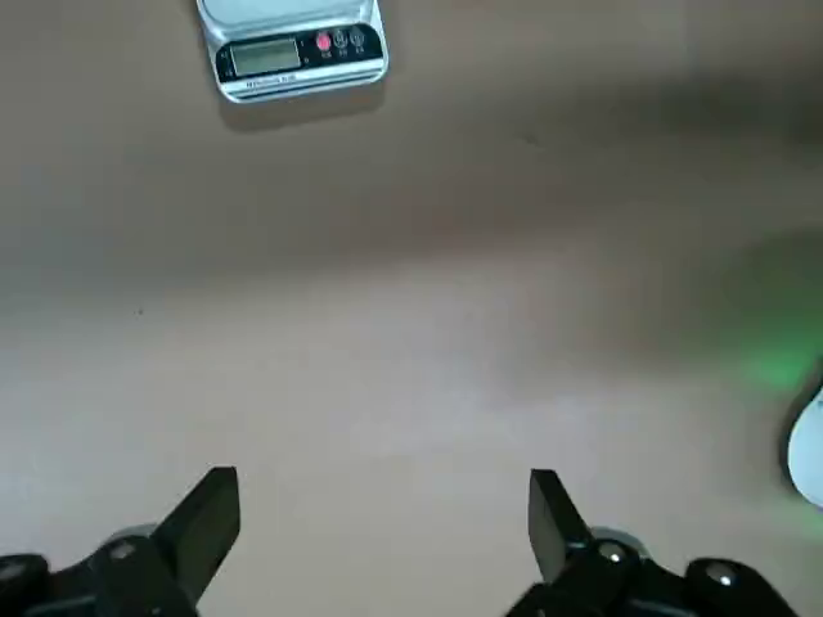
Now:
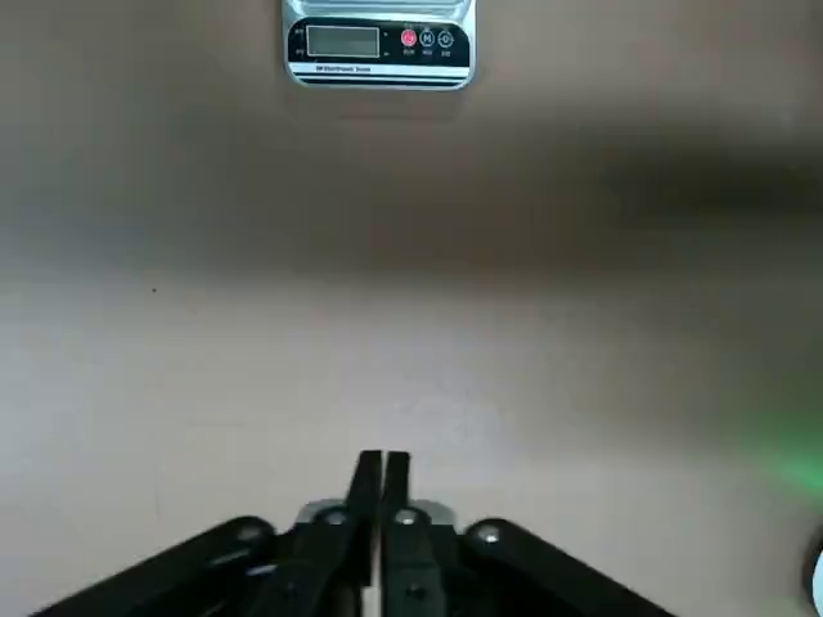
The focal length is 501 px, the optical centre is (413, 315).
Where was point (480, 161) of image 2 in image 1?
[411, 141]
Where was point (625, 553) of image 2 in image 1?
[614, 472]
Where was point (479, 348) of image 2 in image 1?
[443, 310]
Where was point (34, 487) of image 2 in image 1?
[66, 510]
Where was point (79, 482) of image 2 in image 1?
[106, 498]
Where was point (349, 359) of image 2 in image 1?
[328, 341]
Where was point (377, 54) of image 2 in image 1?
[298, 62]
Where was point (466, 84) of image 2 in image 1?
[383, 74]
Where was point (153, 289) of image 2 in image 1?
[139, 311]
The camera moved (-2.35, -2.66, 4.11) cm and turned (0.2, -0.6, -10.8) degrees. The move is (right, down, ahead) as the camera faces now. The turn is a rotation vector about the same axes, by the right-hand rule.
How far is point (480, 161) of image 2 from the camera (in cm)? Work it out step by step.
Match in image 1: (411, 141)
Lens distortion: small
Corrected for the turn = (411, 141) rotated by (-0.2, 0.6, 10.8) degrees = (449, 146)
Shift in x = 449 − 480 = -31 px
Pixels from centre = 449 − 413 = 36 px
Depth = (focal length × move right − pixels from centre × move ahead) ÷ shift = (501 × (-2.35) − 36 × 4.11) ÷ (-31) = (-1177.35 − 147.96) ÷ (-31) = -1325.31 ÷ (-31) = 42.8 cm
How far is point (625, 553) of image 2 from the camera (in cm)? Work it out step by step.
Match in image 1: (614, 472)
Lens distortion: small
Corrected for the turn = (614, 472) rotated by (-0.2, 0.6, 10.8) degrees = (587, 510)
Shift in y = 510 − 553 = -43 px
Pixels from centre = 510 − 315 = 195 px
Depth = (focal length × move down − pixels from centre × move ahead) ÷ shift = (501 × (-2.66) − 195 × 4.11) ÷ (-43) = (-1332.66 − 801.45) ÷ (-43) = -2134.11 ÷ (-43) = 49.6 cm
